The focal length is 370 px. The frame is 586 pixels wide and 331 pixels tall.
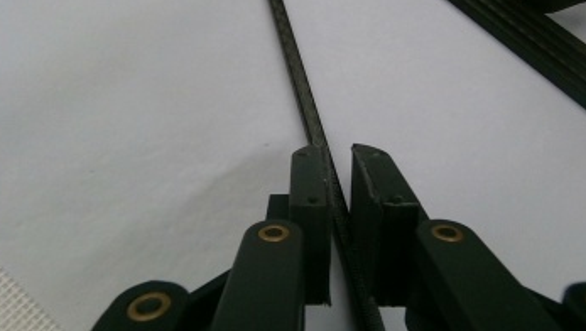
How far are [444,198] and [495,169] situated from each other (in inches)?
0.92

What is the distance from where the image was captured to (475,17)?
5.61 inches

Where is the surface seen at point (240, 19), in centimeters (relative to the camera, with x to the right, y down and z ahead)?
(-1.9, -5.2, 13.0)

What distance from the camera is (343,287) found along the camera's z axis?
101 millimetres

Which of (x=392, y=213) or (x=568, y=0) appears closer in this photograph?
(x=392, y=213)

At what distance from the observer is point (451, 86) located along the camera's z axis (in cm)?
13.3

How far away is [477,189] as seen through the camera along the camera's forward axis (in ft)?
0.399

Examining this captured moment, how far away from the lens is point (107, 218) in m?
0.104

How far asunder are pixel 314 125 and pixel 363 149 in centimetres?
2.8

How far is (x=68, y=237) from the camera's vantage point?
0.102m

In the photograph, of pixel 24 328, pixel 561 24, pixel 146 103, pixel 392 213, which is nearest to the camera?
pixel 392 213

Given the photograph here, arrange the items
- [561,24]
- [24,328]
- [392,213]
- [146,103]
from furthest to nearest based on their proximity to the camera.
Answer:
1. [561,24]
2. [146,103]
3. [24,328]
4. [392,213]

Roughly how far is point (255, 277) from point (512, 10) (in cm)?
15.0

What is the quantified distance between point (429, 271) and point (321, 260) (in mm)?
22

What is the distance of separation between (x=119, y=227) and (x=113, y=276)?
0.013 metres

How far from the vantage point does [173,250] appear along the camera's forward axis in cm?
10.4

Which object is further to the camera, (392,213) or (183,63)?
(183,63)

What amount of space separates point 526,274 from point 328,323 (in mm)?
66

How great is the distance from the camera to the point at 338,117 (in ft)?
0.404

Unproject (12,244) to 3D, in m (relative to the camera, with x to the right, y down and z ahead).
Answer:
(-0.074, 0.021, 0.099)

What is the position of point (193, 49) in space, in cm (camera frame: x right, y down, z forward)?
(-3.3, -3.9, 12.4)

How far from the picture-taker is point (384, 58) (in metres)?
0.133
